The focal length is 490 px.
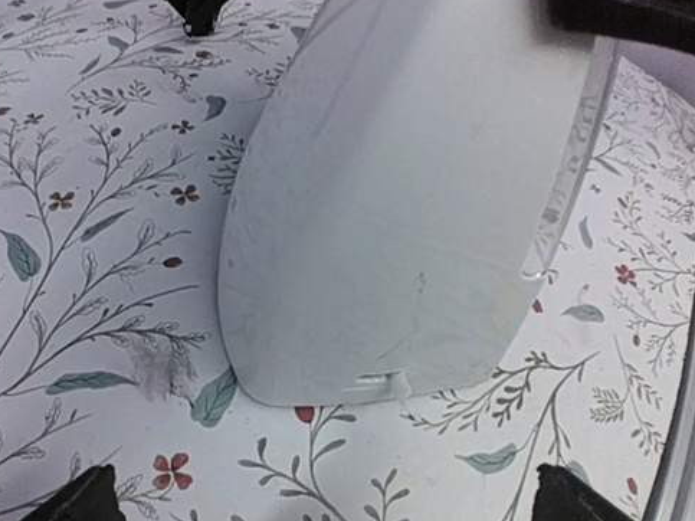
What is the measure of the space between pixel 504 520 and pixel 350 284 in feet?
0.38

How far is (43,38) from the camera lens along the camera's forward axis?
0.957 feet

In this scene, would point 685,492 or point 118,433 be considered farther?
point 685,492

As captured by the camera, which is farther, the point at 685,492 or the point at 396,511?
the point at 685,492

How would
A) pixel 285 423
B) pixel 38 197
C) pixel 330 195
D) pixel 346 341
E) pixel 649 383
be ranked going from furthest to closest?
pixel 649 383, pixel 38 197, pixel 285 423, pixel 346 341, pixel 330 195

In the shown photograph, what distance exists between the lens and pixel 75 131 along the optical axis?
23.9 centimetres

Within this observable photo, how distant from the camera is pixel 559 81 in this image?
4.04 inches

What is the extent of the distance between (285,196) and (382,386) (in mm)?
84

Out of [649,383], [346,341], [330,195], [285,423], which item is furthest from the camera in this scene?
[649,383]

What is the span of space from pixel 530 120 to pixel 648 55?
2.211 ft

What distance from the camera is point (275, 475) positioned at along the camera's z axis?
0.16m

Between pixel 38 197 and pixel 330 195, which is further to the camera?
pixel 38 197

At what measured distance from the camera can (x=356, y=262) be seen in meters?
0.13

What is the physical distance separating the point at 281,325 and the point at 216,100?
7.56 inches

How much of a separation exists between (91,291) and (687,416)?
303 millimetres

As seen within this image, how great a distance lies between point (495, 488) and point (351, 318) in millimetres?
97

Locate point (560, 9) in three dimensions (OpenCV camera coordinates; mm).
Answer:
(43, -49, 82)

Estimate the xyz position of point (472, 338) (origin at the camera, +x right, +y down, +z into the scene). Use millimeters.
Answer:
(45, 28, 170)

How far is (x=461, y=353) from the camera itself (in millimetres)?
175

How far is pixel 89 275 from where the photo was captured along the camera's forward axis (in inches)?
7.43

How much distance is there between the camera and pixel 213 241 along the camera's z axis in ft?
0.71

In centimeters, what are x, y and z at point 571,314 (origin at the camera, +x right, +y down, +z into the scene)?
(12.0, 2.9, 24.2)

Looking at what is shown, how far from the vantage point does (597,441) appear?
197 mm
